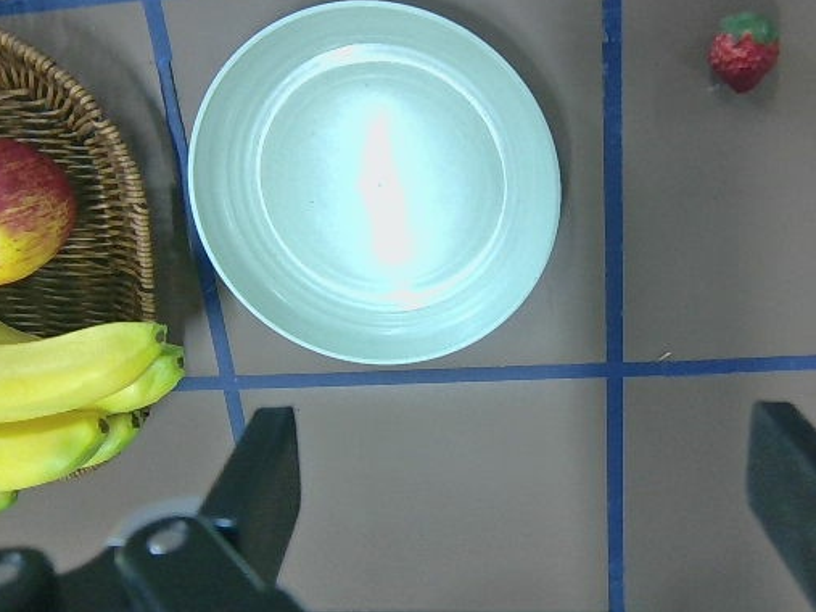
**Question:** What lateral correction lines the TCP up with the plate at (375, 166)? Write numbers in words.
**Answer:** left by seven centimetres

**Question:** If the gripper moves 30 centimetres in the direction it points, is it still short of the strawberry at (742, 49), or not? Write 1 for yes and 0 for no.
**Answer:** 0

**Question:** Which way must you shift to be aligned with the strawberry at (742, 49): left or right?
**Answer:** right

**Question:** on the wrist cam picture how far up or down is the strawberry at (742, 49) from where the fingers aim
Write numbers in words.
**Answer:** up by eight centimetres

